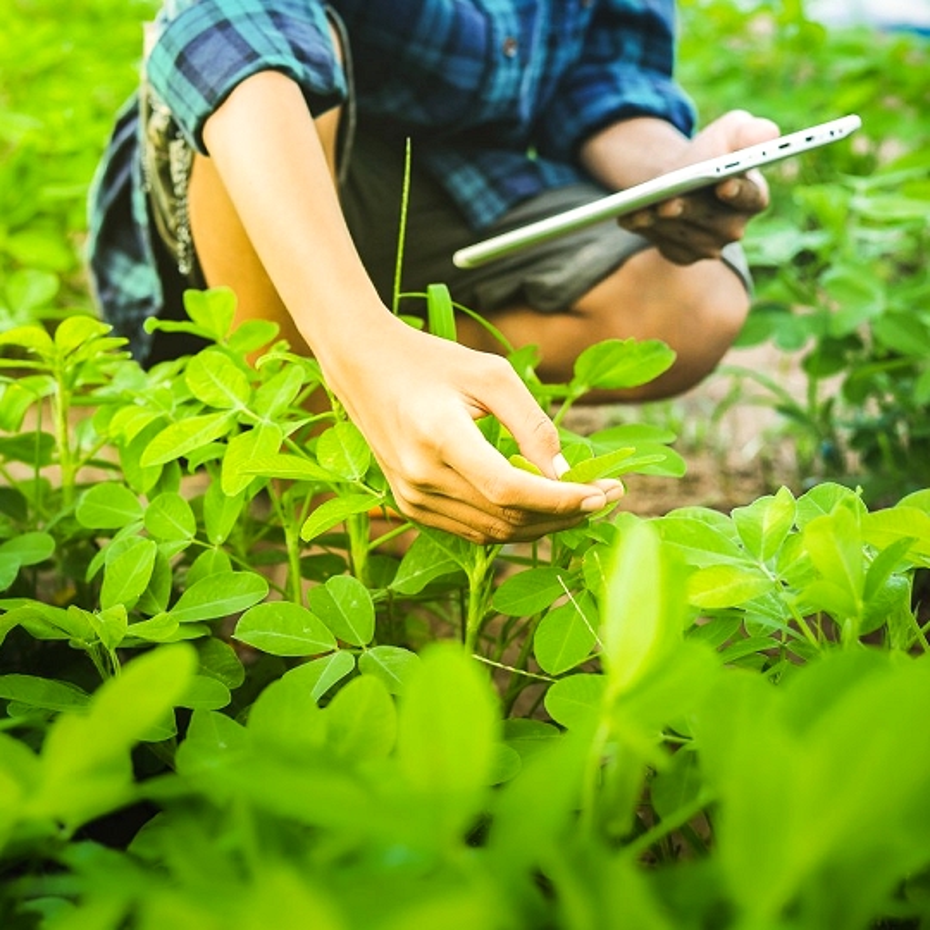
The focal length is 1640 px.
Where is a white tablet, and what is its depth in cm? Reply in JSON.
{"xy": [657, 192], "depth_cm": 87.4}
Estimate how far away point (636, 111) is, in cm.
130.8
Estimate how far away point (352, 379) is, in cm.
77.3
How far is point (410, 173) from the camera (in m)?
1.285
